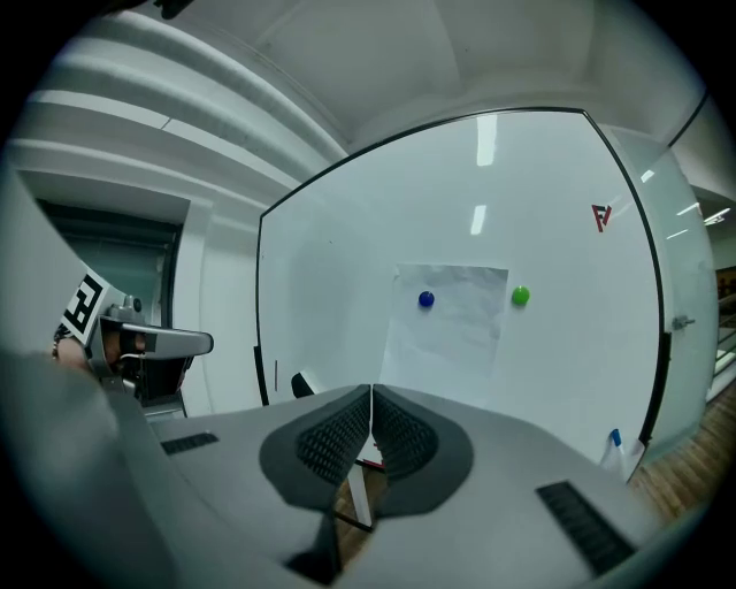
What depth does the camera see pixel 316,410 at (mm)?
About 69 mm

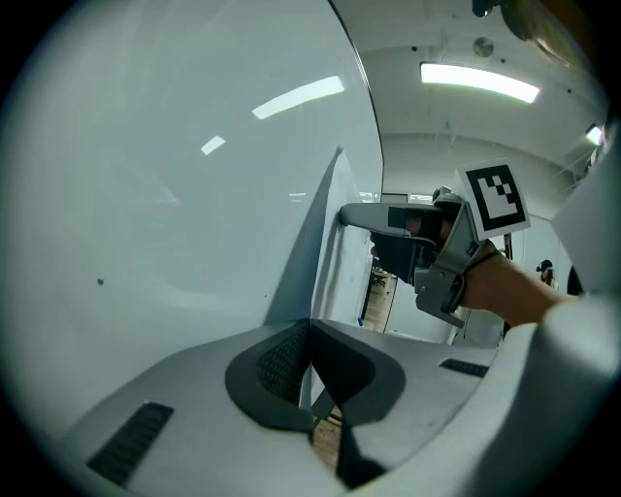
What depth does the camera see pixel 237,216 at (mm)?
About 65 mm

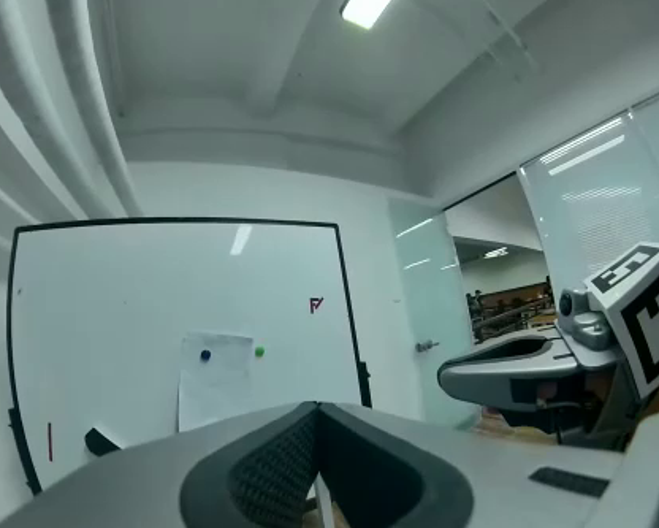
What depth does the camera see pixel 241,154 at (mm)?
About 1848 mm

